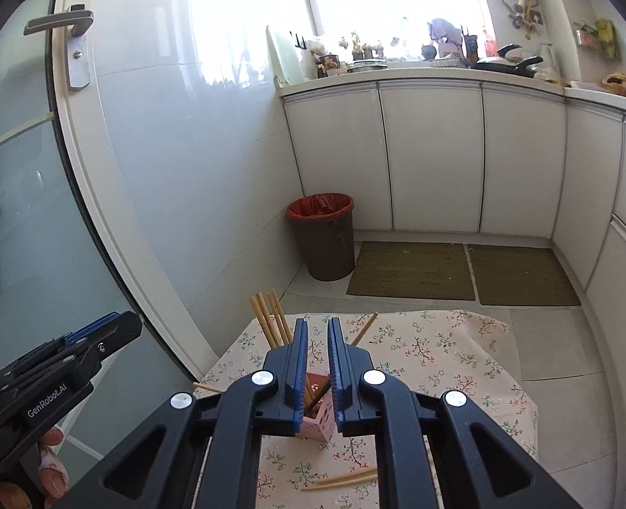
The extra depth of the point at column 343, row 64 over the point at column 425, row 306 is thirty-nine centimetres.
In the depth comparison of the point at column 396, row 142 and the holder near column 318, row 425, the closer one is the holder near column 318, row 425.
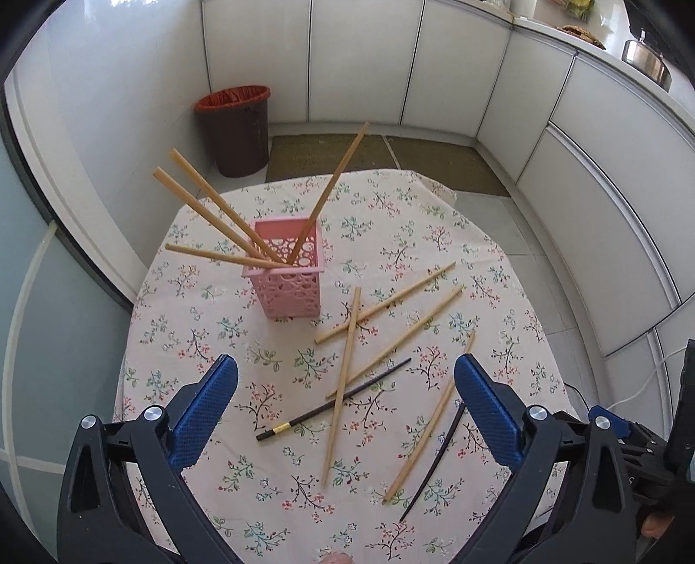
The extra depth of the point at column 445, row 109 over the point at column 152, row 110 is fifty-two centimetres.
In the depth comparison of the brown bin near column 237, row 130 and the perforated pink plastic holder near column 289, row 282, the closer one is the perforated pink plastic holder.
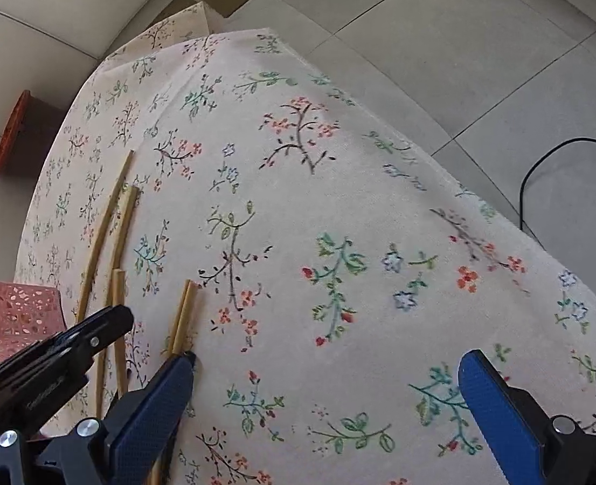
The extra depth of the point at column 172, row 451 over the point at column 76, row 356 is seven centimetres.
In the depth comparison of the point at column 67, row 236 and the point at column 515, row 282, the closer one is the point at column 515, row 282.
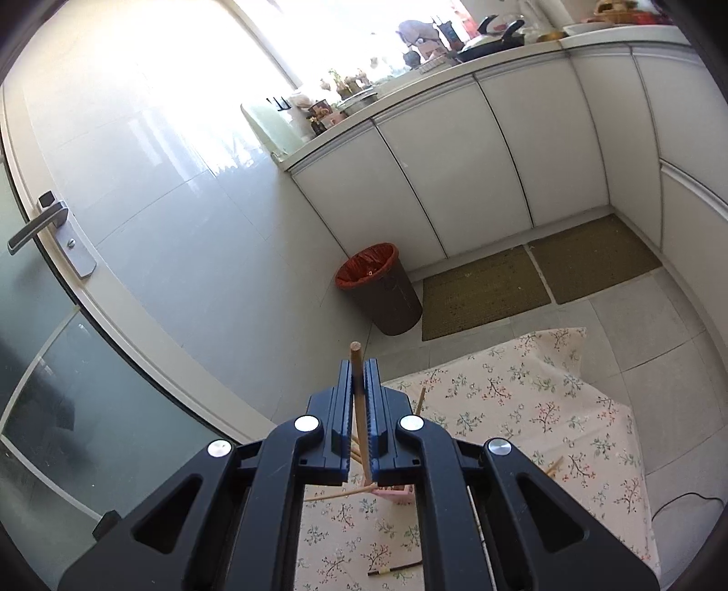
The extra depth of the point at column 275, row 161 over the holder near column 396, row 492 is sixty-seven centimetres.
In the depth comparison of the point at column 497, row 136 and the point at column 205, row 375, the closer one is the point at column 205, row 375.
